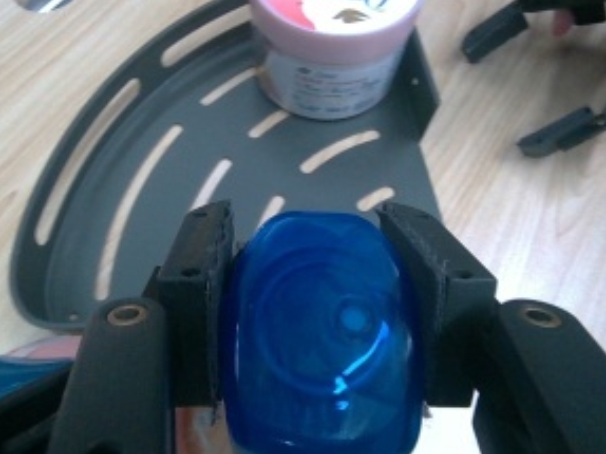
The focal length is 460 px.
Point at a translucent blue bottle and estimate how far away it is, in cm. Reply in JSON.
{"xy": [322, 368], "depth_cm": 7.9}
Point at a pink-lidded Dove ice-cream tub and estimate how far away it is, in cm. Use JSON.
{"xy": [334, 20], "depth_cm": 23.1}
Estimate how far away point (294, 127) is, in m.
0.29
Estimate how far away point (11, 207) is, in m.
0.27
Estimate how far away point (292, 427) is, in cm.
7.6
